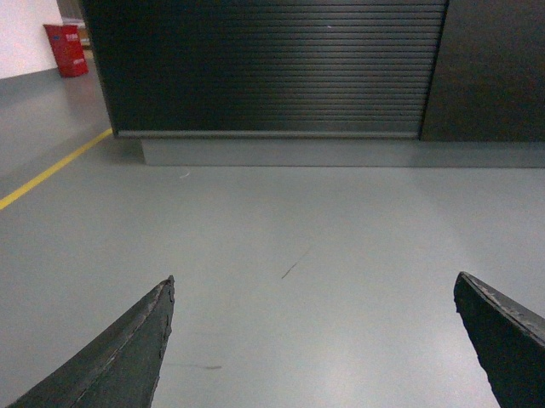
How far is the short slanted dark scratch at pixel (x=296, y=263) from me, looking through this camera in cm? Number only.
102.4
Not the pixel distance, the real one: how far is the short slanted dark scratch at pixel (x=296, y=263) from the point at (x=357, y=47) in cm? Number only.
84.9
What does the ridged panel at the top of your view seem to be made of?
It seems to be made of metal.
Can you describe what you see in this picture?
I see a smooth, pale grey floor with a few dark marks, a large dark structure with a ridged panel across the top, something red in the far left background, and two dark gripper fingers at the lower edges.
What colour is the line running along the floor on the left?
Yellow.
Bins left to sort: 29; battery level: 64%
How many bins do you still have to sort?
I still have 29 bins left to sort.
